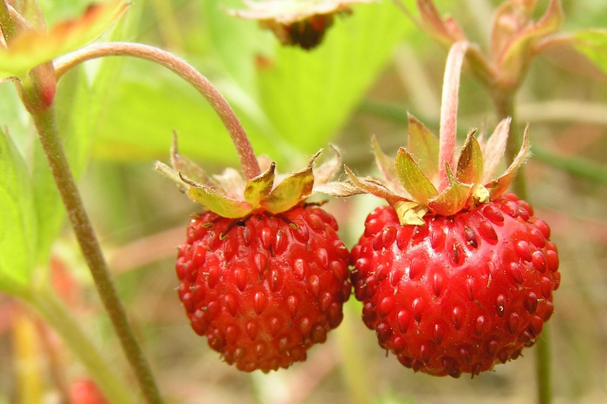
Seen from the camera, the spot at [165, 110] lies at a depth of 13 cm.
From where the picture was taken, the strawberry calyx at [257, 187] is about 8 cm away.
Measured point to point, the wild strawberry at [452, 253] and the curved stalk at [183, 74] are 2 cm apart.
